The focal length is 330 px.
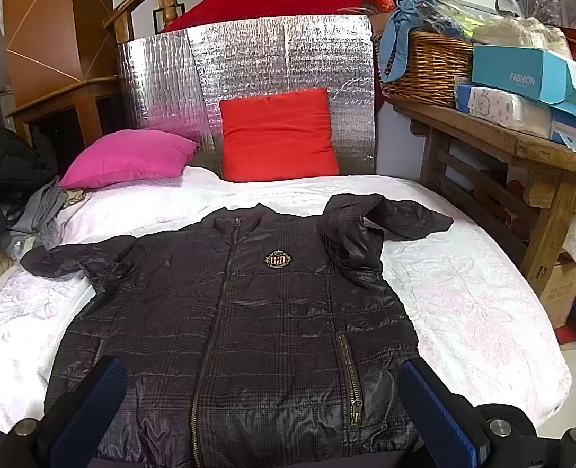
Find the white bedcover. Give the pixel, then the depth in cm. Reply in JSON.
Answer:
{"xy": [466, 306], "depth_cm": 46.2}

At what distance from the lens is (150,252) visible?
628mm

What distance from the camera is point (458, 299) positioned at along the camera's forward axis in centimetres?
47.8

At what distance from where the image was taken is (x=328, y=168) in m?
1.08

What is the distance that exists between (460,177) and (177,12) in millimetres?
1314

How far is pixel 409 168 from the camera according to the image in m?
1.29

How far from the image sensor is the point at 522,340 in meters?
0.39

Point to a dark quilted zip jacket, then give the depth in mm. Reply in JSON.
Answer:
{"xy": [232, 343], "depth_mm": 390}

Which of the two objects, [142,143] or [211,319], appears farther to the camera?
[142,143]

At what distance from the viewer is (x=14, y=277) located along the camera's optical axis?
0.63m

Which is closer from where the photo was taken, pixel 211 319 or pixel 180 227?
pixel 211 319

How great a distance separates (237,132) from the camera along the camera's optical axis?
112.7 centimetres

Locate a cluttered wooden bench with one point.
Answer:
(534,158)

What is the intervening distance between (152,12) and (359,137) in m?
1.05

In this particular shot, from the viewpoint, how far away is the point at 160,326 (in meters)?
0.42

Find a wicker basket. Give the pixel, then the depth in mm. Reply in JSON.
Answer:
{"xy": [428, 65], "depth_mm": 751}

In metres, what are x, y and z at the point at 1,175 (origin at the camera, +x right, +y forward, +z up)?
(-0.755, 0.614, 0.180)

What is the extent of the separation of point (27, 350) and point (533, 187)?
3.363ft

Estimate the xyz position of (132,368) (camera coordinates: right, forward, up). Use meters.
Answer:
(-0.192, 0.348, -0.166)

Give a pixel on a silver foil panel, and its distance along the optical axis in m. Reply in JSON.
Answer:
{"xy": [280, 57], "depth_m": 1.101}

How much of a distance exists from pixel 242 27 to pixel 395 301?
1091 millimetres

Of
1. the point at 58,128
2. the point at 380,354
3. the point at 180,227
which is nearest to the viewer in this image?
the point at 380,354
